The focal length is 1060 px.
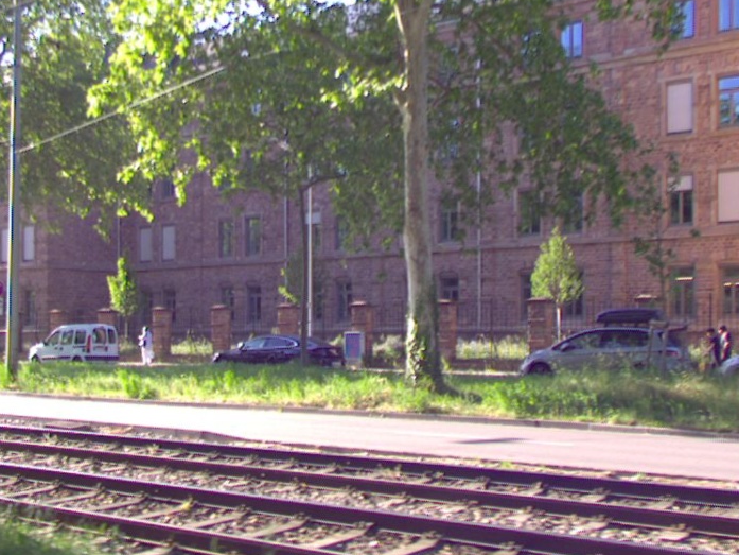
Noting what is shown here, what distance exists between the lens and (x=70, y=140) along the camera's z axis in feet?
124

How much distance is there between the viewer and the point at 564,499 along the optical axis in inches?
408

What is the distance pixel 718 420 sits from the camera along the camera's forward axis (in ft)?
59.1

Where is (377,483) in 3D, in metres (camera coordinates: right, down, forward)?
(0.06, 1.91, 10.09)

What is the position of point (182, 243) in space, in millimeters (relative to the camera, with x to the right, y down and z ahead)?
(-11312, -1975, 62807)

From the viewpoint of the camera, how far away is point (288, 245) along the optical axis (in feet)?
190

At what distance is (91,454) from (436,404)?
986 cm

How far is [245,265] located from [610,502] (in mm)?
50601

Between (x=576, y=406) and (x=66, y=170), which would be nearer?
(x=576, y=406)

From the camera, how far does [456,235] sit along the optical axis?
2555 cm

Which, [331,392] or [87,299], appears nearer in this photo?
[331,392]

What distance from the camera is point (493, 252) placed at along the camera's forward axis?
50.7 meters

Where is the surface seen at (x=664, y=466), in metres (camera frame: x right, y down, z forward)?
(3.34, 2.11, 12.46)

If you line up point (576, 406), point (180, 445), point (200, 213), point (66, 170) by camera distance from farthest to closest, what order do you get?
point (200, 213) > point (66, 170) > point (576, 406) > point (180, 445)

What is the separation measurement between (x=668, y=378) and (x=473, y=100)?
7.60 m

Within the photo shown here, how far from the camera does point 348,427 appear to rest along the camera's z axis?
1882 cm

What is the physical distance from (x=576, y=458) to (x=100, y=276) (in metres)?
55.3

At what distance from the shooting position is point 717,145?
148ft

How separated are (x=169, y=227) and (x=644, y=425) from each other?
159 ft

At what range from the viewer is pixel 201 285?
61.8 meters

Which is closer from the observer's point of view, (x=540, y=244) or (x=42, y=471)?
(x=42, y=471)

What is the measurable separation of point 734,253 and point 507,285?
10.2 metres

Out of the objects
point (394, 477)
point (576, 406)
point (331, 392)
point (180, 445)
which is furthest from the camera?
point (331, 392)
